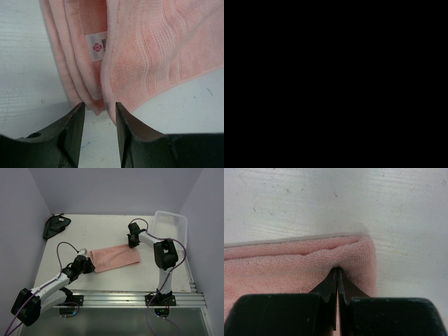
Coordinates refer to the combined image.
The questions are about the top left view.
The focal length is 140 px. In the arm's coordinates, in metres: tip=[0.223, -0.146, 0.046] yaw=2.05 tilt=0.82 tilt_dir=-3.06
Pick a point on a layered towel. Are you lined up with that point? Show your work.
Layered towel: pixel (154, 46)
Where the gripper would land if lowered vertically: (94, 99)
Error right in the image ~ 0.078 m
Error up in the image ~ 0.064 m
Image right, in the arm's axes = (cos(yaw), sin(yaw)) = (cos(2.05), sin(2.05)) = (-0.461, 0.887)
Image up, in the arm's axes = (-sin(yaw), cos(yaw)) = (-0.887, -0.461)
Move = error right * image right + error up * image up = 0.078 * (-0.461, 0.887) + 0.064 * (-0.887, -0.461) = (-0.093, 0.040) m
Target = tip + move = (0.223, -0.146) + (-0.093, 0.040) = (0.130, -0.106) m
Length of the move = sqrt((-0.093)**2 + 0.040**2) = 0.101 m
Lined up (within 0.02 m)? 0.101 >= 0.02, so no
